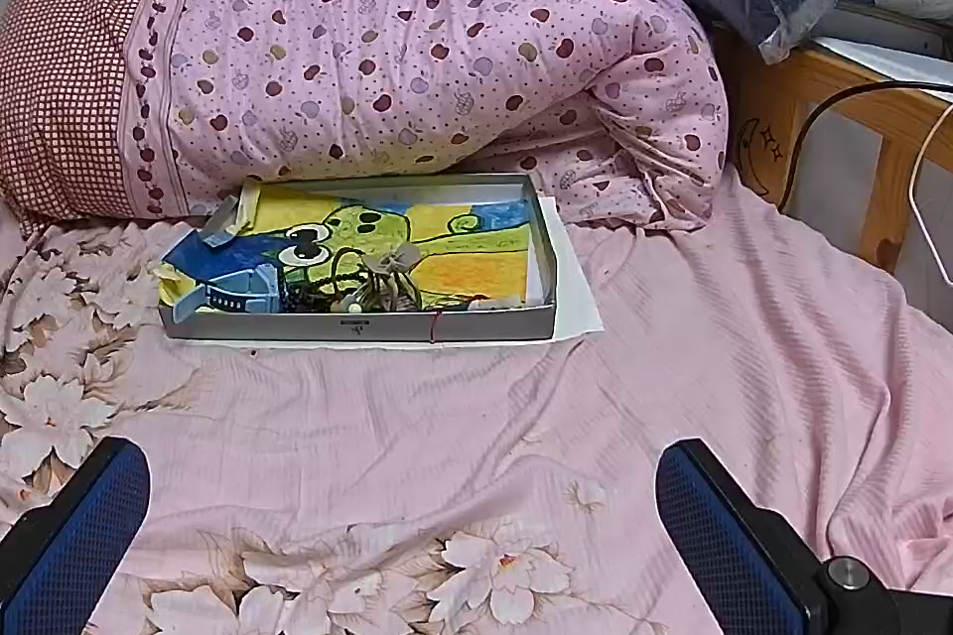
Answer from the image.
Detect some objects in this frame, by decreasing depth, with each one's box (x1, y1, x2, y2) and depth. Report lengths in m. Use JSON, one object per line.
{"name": "colorful cartoon drawing", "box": [160, 185, 531, 312], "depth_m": 0.638}
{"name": "white paper sheet", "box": [186, 196, 604, 351], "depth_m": 0.509}
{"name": "gray shallow box", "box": [160, 174, 558, 343], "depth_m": 0.483}

